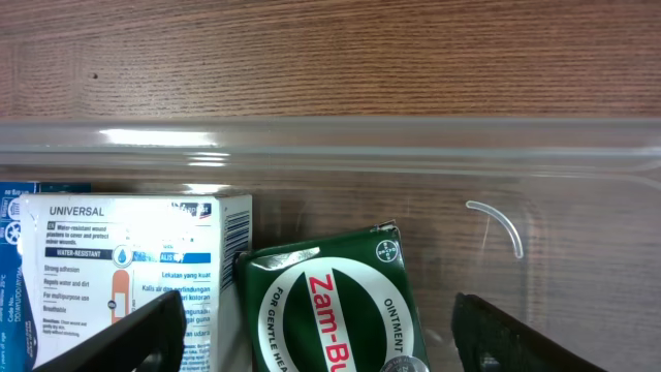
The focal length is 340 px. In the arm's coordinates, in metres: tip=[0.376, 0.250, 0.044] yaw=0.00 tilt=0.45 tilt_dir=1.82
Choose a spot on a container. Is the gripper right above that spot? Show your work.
Container: at (552, 251)
Going straight down, the gripper lands at: (334, 286)
Gap right in the picture ~ 0.087 m
Gap up in the picture ~ 0.009 m
Picture right, in the arm's axes = (cos(yaw), sin(yaw)) = (cos(0.00), sin(0.00)) = (1.000, 0.000)
Picture up, in the arm's axes = (-sin(yaw), cos(yaw)) = (0.000, 1.000)
Move = gap right * picture right + gap up * picture up = 0.087 * (1.000, 0.000) + 0.009 * (0.000, 1.000) = (0.087, 0.009) m
Goal = tip + move = (0.376, 0.250) + (0.087, 0.009) = (0.463, 0.259) m
Distance to move = sqrt(0.087**2 + 0.009**2) = 0.087 m
Lined up (within 0.02 m)? 0.087 >= 0.02, so no
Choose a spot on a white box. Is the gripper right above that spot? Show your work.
White box: at (116, 248)
Going straight down, the gripper lands at: (334, 286)
Gap right in the picture ~ -0.075 m
Gap up in the picture ~ 0.013 m
Picture right, in the arm's axes = (cos(yaw), sin(yaw)) = (cos(0.00), sin(0.00)) = (1.000, 0.000)
Picture up, in the arm's axes = (-sin(yaw), cos(yaw)) = (0.000, 1.000)
Move = gap right * picture right + gap up * picture up = -0.075 * (1.000, 0.000) + 0.013 * (0.000, 1.000) = (-0.075, 0.013) m
Goal = tip + move = (0.376, 0.250) + (-0.075, 0.013) = (0.301, 0.263) m
Distance to move = sqrt((-0.075)**2 + 0.013**2) = 0.076 m
Lined up (within 0.02 m)? 0.076 >= 0.02, so no
